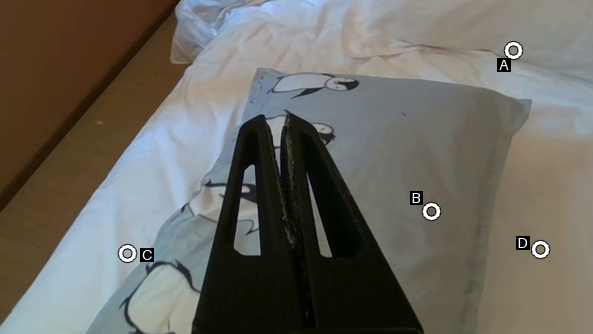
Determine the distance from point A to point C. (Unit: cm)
around 71.5 cm
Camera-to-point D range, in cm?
around 55.3 cm
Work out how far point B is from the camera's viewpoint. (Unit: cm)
around 41.1 cm
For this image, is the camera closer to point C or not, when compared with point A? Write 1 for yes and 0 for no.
1
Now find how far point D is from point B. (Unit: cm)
around 22.8 cm
